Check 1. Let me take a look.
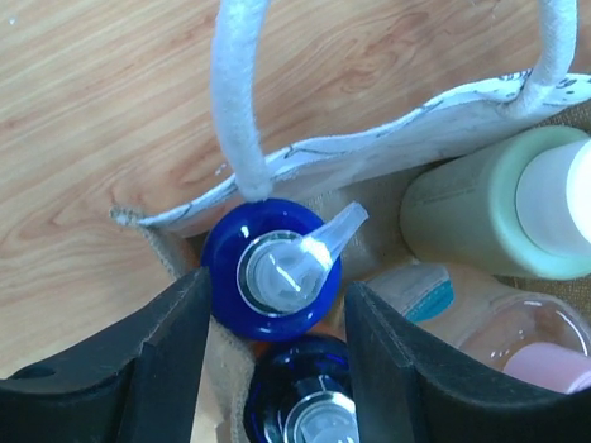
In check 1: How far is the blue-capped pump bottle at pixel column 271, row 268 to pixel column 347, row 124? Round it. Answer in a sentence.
Going straight from the blue-capped pump bottle at pixel column 271, row 268 to pixel column 347, row 124 covers 21 cm.
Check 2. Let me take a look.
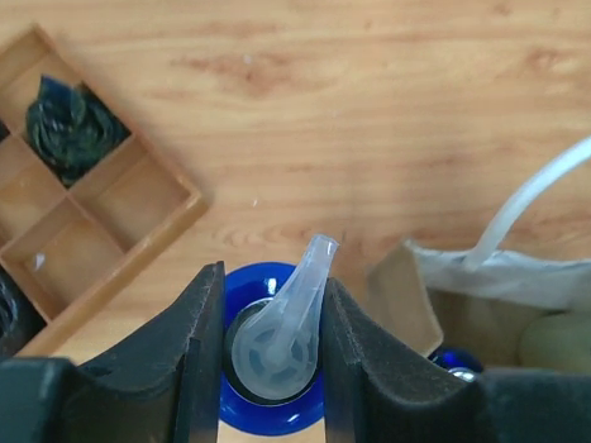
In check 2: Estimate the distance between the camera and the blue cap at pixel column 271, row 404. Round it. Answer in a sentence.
The depth of the blue cap at pixel column 271, row 404 is 13 cm.
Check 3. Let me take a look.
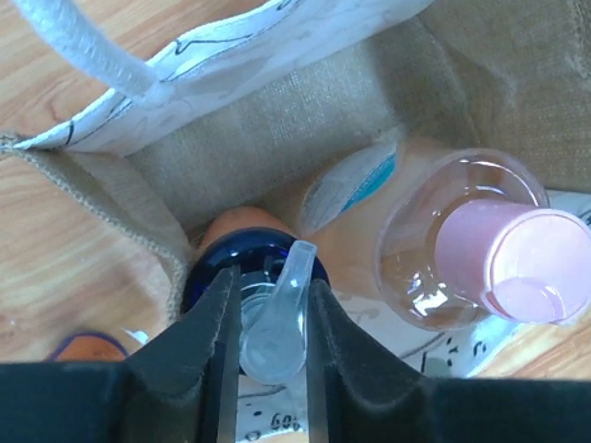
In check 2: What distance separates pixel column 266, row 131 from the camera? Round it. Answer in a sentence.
Judging by eye, pixel column 266, row 131 is 52 cm from the camera.
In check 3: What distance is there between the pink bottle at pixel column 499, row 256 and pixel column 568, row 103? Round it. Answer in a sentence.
The real-world distance between the pink bottle at pixel column 499, row 256 and pixel column 568, row 103 is approximately 13 cm.
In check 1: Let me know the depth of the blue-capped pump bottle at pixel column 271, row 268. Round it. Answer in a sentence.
The picture puts the blue-capped pump bottle at pixel column 271, row 268 at a depth of 15 cm.
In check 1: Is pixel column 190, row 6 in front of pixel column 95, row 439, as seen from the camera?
no
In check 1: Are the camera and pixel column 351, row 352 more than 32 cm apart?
no
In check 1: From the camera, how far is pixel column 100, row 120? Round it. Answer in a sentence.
The camera is separated from pixel column 100, row 120 by 31 cm.
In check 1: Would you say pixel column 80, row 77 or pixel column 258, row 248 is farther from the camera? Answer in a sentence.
Checking pixel column 80, row 77 against pixel column 258, row 248, the farther from the camera turns out to be pixel column 80, row 77.
